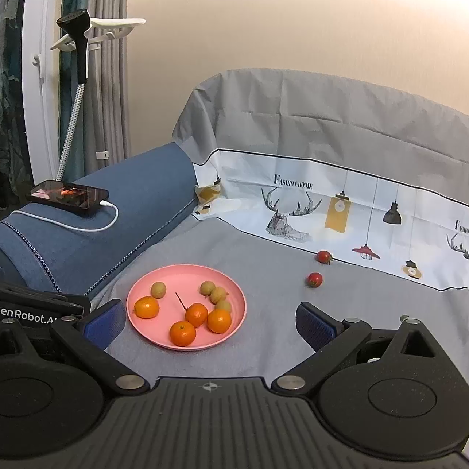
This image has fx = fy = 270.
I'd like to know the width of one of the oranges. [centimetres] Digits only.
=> 3.9
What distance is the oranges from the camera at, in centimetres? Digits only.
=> 37.9
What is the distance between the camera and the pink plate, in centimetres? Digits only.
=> 40.0
